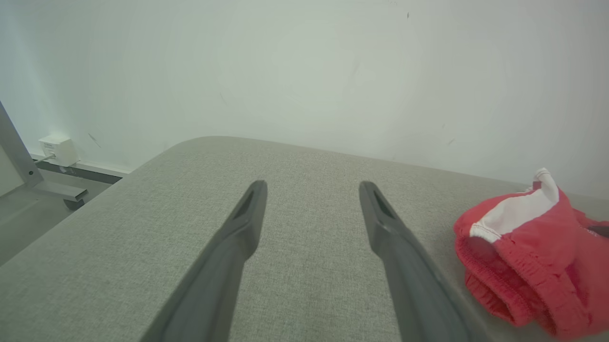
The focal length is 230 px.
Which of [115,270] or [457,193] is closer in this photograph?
[115,270]

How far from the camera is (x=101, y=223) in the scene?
243 mm

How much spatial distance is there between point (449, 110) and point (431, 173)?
23.7 centimetres

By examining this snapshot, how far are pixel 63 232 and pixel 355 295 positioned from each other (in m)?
0.302

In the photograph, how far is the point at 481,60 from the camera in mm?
459

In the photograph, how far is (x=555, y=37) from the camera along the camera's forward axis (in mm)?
416

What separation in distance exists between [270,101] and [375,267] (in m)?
0.478

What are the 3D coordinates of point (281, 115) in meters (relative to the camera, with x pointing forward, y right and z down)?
(0.583, -0.059, -0.168)

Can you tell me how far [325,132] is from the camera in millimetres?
587

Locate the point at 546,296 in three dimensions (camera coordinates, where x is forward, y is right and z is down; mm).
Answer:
(144, 162, 77)

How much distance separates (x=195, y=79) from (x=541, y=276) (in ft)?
2.257

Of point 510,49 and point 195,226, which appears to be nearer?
point 195,226

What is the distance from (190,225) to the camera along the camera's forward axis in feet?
0.793

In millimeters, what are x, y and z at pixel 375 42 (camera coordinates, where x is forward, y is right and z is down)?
(475, 146, -292)

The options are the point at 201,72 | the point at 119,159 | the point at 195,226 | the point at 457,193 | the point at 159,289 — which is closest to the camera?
the point at 159,289

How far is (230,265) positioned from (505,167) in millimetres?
718

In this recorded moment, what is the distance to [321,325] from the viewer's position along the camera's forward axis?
0.558 feet

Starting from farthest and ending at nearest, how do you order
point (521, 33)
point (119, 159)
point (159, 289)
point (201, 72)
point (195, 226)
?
point (119, 159) > point (201, 72) > point (521, 33) > point (195, 226) > point (159, 289)

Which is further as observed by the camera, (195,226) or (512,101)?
(512,101)

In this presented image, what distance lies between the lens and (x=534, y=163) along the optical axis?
54.2 centimetres

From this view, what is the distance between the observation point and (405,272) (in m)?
0.067

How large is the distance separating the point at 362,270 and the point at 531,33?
1.899 feet

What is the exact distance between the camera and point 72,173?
774mm
